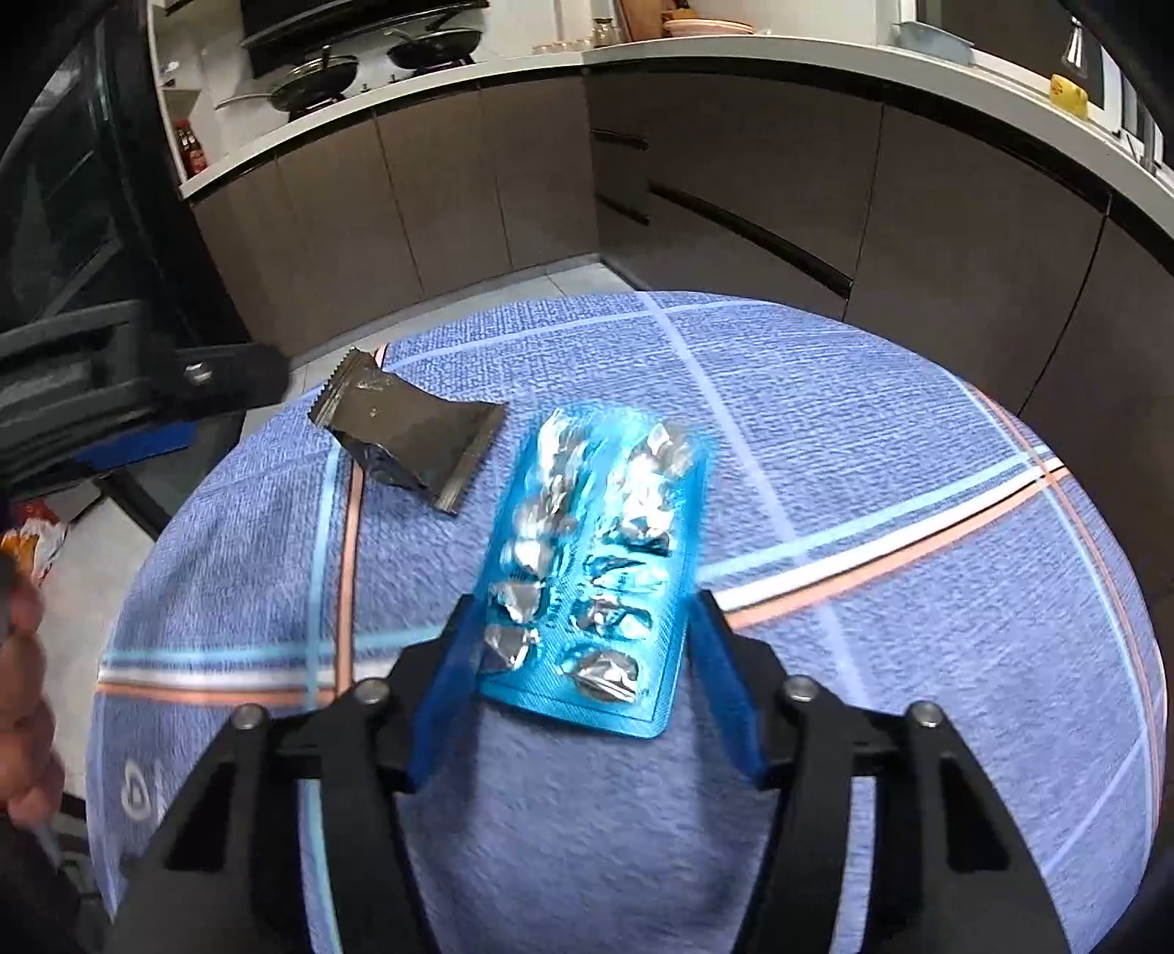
Query: How much is the width of the blue blister pack near (585, 588)? (in meters)
Result: 0.059
Query: Say the depth of the blue blister pack near (585, 588). (in meters)
Result: 0.118
